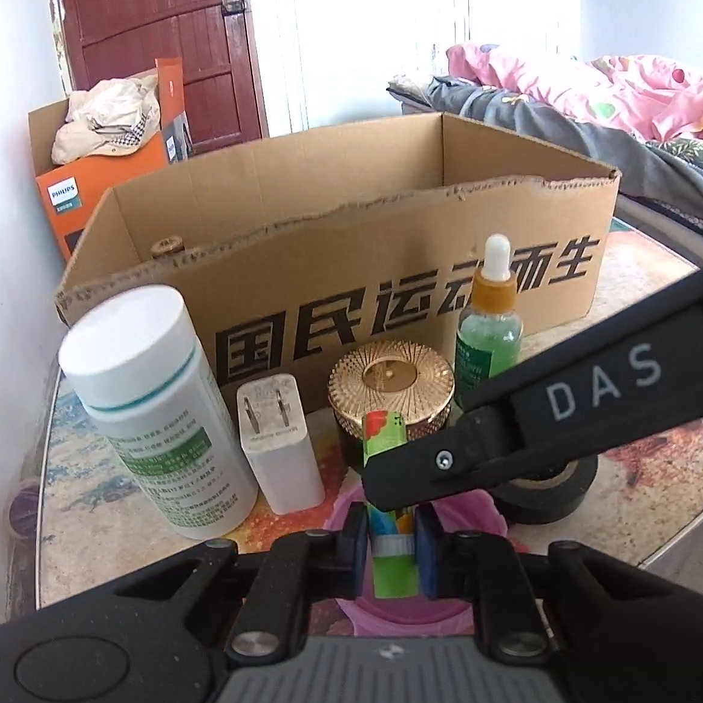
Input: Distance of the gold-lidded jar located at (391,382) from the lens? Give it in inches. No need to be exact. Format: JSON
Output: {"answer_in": 8}
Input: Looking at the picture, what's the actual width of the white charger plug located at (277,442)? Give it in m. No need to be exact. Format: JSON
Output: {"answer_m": 0.03}
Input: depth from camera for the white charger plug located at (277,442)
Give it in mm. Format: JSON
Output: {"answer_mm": 177}
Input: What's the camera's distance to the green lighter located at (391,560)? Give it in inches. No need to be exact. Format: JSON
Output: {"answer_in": 5}
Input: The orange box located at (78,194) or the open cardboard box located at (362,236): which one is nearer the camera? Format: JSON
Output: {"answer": "open cardboard box"}
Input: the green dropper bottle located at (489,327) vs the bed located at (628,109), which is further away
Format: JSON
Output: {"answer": "bed"}
